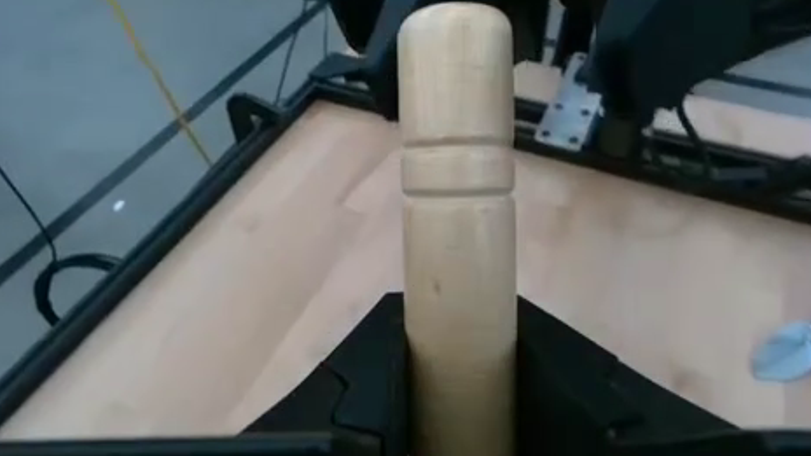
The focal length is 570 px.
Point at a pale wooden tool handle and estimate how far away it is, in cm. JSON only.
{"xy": [453, 39], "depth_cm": 8.1}
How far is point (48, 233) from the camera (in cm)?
180.3
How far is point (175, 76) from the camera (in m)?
2.44
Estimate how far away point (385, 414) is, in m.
0.06
